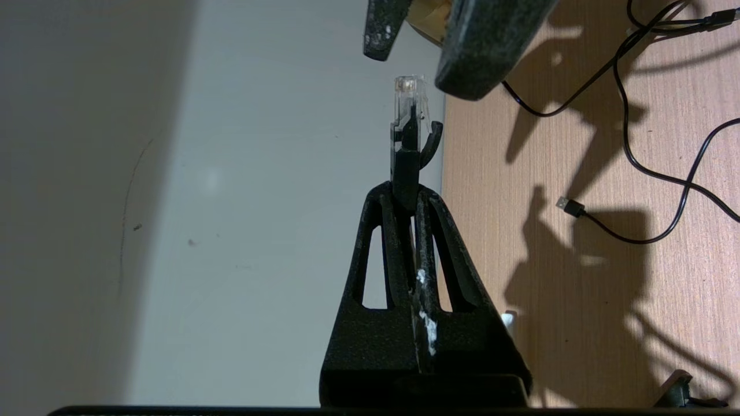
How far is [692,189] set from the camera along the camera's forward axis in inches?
13.47

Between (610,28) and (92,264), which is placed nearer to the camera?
(92,264)

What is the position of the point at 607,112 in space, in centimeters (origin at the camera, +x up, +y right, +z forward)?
(11.6, 26.7, 42.1)

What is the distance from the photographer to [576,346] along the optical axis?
1.313ft

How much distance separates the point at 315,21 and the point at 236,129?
0.186 metres

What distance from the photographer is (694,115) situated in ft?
1.157

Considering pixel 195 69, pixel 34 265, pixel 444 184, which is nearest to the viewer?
pixel 34 265

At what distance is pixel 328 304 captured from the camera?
43.5 centimetres

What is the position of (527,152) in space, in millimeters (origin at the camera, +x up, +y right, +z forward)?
(83, 208, 501)

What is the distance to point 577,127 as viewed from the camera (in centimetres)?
44.9

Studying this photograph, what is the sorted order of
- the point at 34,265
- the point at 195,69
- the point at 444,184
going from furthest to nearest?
the point at 444,184, the point at 195,69, the point at 34,265

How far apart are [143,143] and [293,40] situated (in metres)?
0.215

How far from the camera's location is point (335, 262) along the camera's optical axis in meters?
0.447

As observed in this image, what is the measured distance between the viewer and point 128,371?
32.6 cm

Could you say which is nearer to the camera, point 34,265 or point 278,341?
point 34,265

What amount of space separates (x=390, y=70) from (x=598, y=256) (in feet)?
1.169

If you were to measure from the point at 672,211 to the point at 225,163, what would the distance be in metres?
0.446

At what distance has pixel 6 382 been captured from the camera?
0.284 metres

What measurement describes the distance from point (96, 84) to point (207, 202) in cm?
14.4

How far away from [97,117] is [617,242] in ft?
1.715

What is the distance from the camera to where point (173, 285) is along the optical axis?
1.165 feet

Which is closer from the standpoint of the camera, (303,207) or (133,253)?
(133,253)

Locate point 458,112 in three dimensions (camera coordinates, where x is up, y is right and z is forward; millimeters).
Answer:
(162, 138, 597)
